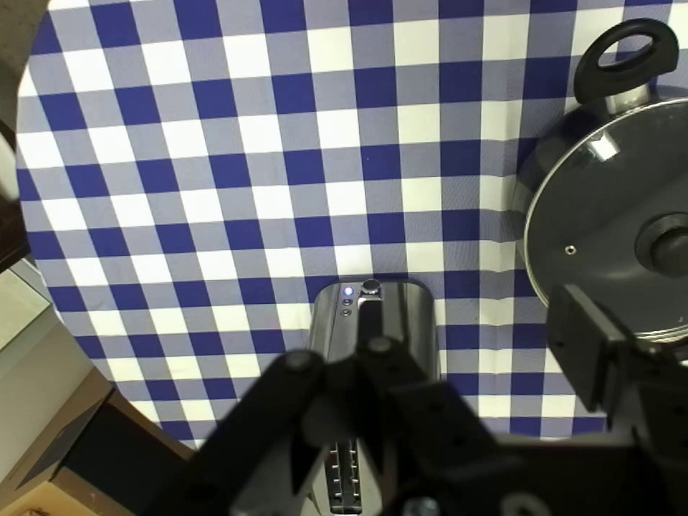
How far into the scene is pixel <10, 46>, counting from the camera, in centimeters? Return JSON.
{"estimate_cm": 125.5}

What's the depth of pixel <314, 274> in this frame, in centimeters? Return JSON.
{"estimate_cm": 65.9}

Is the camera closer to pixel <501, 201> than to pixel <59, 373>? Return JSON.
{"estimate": true}

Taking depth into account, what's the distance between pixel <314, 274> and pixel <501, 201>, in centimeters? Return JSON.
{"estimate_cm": 24.2}

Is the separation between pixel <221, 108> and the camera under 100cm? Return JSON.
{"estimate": true}

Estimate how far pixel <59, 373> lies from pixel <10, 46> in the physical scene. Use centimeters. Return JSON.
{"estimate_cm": 79.9}

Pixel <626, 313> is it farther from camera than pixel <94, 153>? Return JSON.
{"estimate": false}

